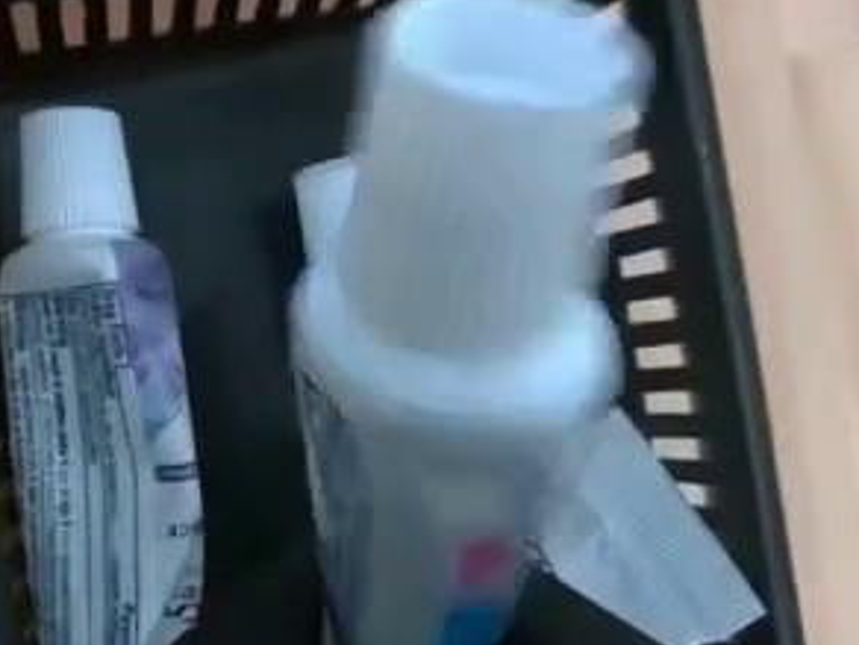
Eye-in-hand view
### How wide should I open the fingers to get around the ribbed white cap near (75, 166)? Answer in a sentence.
From the image, the width of the ribbed white cap near (75, 166) is estimated at 1.5 cm.

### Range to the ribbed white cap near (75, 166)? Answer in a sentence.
Measured from the camera, the ribbed white cap near (75, 166) is 13.9 cm away.

